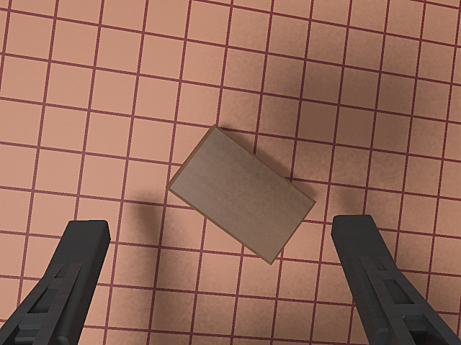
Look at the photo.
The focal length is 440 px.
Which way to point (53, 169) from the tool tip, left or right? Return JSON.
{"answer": "left"}
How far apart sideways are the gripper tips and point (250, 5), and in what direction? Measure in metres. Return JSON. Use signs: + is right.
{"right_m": 0.014}
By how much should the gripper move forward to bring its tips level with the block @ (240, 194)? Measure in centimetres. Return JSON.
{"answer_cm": 3.2}
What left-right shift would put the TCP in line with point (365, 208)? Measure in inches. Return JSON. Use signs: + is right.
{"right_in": 2.5}
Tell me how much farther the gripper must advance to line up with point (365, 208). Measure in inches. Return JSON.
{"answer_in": 2.1}
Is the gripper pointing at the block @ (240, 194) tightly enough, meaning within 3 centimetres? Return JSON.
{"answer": true}
